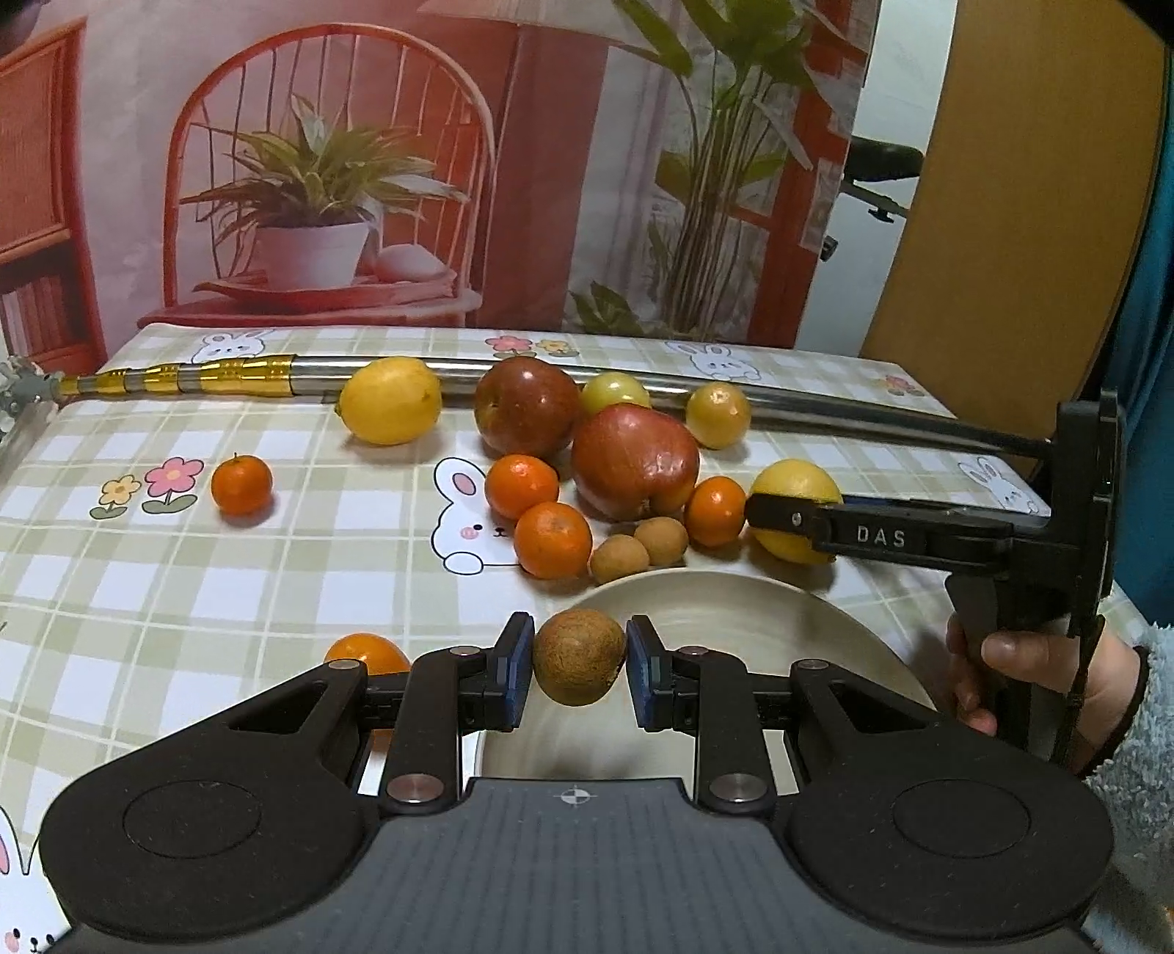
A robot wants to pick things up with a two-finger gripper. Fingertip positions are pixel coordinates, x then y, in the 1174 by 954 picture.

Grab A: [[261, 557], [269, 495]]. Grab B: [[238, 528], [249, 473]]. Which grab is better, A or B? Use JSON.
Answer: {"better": "B", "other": "finger_hits_object"}

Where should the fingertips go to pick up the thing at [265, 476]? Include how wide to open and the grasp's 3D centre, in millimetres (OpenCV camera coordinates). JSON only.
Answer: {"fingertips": [[186, 511], [305, 484]], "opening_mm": 73, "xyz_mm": [-181, 1, 260]}

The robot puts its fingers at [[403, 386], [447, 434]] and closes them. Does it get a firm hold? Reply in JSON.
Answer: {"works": true}

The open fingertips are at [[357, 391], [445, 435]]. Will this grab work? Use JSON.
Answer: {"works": true}

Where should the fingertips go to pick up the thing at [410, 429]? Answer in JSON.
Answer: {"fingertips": [[318, 425], [458, 405]]}

